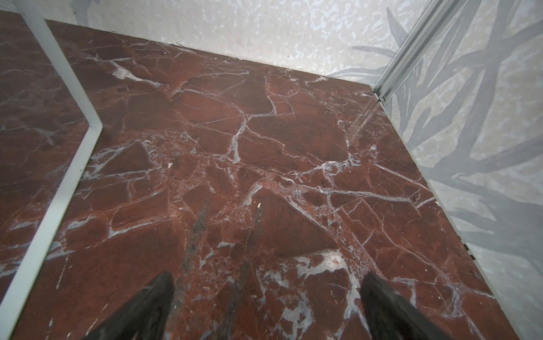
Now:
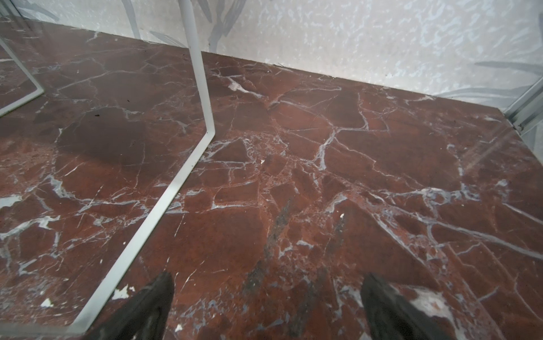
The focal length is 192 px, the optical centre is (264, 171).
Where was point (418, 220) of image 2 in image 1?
[320, 192]
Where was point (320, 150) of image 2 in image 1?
[233, 142]
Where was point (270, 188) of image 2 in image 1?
[183, 194]
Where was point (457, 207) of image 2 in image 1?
[346, 174]
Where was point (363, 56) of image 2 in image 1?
[266, 37]
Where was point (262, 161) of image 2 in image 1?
[170, 165]
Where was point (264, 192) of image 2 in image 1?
[176, 201]
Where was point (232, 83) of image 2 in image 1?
[118, 69]
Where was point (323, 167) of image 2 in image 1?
[237, 160]
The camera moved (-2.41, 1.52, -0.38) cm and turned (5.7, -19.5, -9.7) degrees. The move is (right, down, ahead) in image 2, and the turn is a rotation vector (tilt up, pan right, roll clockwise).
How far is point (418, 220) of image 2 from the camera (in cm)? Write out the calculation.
In image 1: (320, 192)
Lens distortion: small
Corrected for the turn = (320, 192) rotated by (-5.7, 19.5, 9.7) degrees = (397, 235)
Shift in x = 397 - 418 = -21 px
Pixels from centre = 397 - 264 = 133 px
Depth = (focal length × move right - pixels from centre × move ahead) / shift = (192 × (-2.41) - 133 × (-0.38)) / (-21) = (-462.72 - (-50.54)) / (-21) = -412.18 / (-21) = 19.6 cm
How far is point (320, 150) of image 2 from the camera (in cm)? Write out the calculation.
In image 1: (233, 142)
Lens distortion: small
Corrected for the turn = (233, 142) rotated by (-5.7, 19.5, 9.7) degrees = (302, 162)
Shift in x = 302 - 320 = -18 px
Pixels from centre = 302 - 264 = 38 px
Depth = (focal length × move right - pixels from centre × move ahead) / shift = (192 × (-2.41) - 38 × (-0.38)) / (-18) = (-462.72 - (-14.44)) / (-18) = -448.28 / (-18) = 24.9 cm
